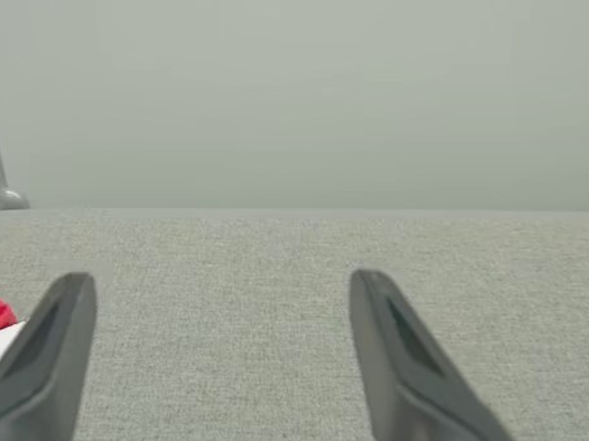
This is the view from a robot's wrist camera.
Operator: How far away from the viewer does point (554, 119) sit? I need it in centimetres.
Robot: Point (554, 119) sits about 67.2 cm away.
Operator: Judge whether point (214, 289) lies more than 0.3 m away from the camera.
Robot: yes
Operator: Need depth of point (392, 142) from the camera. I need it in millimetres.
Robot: 689 mm or so.
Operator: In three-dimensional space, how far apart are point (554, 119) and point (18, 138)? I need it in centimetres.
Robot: I'd say 57.0 cm.
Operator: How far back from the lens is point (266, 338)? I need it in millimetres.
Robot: Roughly 337 mm.
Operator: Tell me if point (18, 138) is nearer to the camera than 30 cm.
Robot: no
